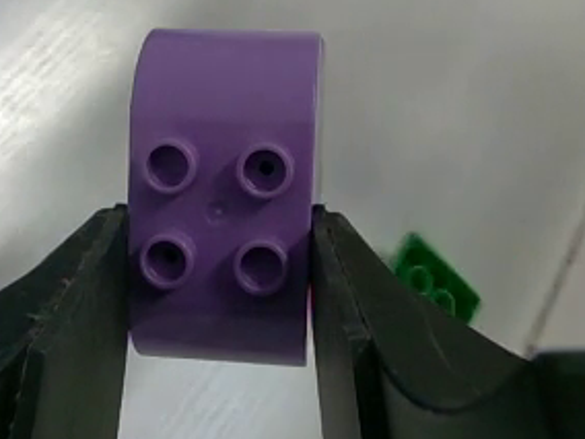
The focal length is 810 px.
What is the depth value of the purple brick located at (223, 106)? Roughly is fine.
14 cm
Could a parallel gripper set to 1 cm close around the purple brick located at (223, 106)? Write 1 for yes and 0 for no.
0
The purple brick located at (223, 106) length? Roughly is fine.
6 cm
